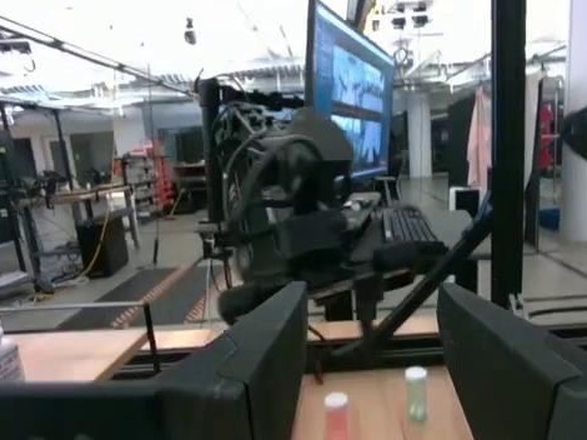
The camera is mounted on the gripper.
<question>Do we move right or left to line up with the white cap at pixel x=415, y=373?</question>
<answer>right</answer>
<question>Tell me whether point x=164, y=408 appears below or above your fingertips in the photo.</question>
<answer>below</answer>
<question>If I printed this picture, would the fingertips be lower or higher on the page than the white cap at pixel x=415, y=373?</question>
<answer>higher</answer>
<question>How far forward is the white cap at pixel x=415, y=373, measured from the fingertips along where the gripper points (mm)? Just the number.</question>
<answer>309</answer>
